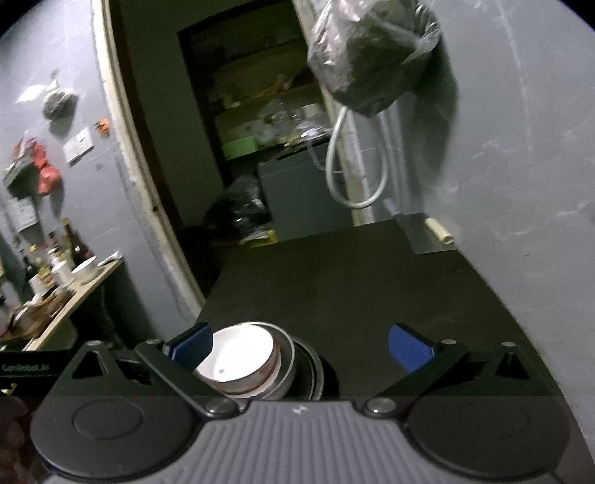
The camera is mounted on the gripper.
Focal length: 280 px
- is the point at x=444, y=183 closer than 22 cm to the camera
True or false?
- False.
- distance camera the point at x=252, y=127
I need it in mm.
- 1879 mm.
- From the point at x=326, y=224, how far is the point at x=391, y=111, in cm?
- 72.4 cm.
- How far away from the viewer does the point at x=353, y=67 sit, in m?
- 0.339 m.
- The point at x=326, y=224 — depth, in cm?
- 130.1 cm.
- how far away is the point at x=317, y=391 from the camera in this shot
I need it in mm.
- 244 mm.
